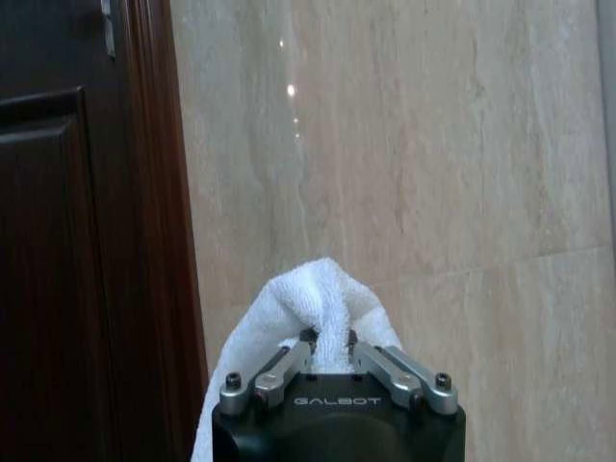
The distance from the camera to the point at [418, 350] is 0.395 m.
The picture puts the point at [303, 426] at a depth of 0.119 m.
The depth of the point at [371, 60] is 0.391 m.
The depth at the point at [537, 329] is 0.391 m.
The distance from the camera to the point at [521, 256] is 0.390 m.
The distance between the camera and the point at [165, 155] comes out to 0.372 m.
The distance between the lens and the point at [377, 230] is 0.394 m.
